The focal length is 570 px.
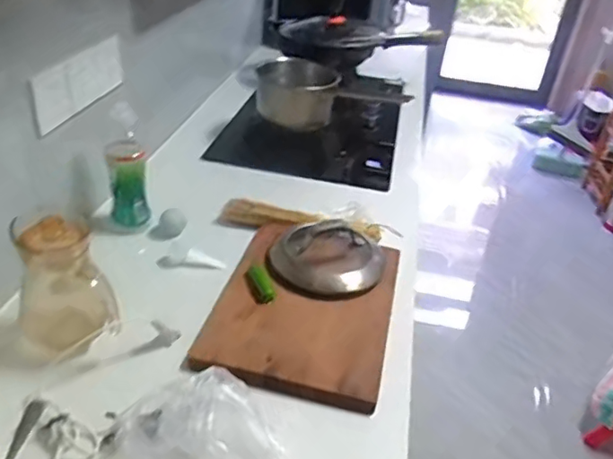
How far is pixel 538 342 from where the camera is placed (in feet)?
6.750

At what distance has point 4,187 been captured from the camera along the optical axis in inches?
34.46

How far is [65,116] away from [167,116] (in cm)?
82.0

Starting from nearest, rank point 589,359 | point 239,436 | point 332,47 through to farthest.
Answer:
point 239,436
point 332,47
point 589,359

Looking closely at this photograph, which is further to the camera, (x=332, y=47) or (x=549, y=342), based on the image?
(x=549, y=342)

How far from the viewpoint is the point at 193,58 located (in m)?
1.790

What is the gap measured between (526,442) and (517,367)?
13.67 inches

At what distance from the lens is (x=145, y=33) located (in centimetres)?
159.7

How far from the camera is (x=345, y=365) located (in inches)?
30.91

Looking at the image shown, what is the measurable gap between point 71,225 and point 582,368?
1849mm

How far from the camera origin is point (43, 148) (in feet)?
2.977

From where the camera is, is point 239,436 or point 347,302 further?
point 347,302

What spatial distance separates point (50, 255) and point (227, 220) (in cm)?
41.2

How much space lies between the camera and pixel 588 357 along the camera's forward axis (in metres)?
1.976

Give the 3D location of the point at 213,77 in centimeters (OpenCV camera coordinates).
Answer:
(-31.1, -50.7, 188.3)

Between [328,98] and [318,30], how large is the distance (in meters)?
0.551

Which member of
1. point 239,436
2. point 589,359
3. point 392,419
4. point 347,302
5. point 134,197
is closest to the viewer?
point 239,436

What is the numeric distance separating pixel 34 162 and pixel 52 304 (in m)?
0.256

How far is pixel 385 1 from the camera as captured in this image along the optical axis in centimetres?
226.5

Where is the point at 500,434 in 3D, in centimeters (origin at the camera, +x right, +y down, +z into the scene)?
(61.3, 64.9, 178.9)

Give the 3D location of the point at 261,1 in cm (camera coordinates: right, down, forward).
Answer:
(-15.8, -80.6, 199.6)

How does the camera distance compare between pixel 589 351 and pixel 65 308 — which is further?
pixel 589 351

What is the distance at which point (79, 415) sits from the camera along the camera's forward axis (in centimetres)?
67.0
